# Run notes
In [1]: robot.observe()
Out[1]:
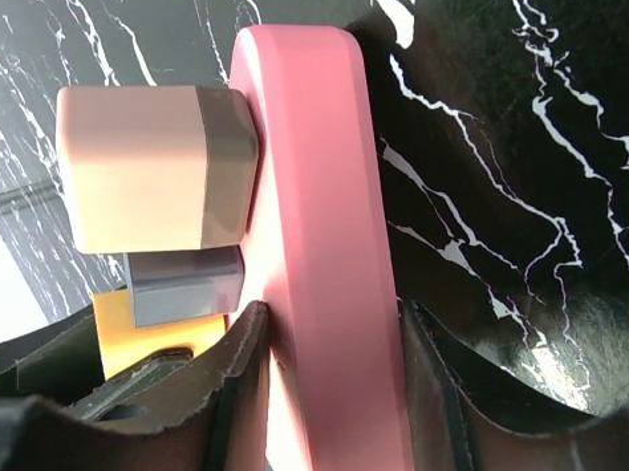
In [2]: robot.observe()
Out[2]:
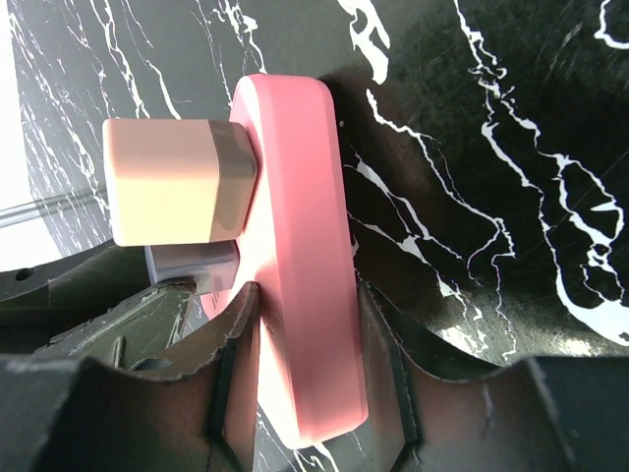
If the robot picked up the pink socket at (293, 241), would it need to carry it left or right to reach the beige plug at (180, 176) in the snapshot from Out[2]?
Left.
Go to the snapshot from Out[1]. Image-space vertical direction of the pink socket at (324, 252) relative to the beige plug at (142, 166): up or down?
Down.
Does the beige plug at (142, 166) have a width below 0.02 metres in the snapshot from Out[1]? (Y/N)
N.
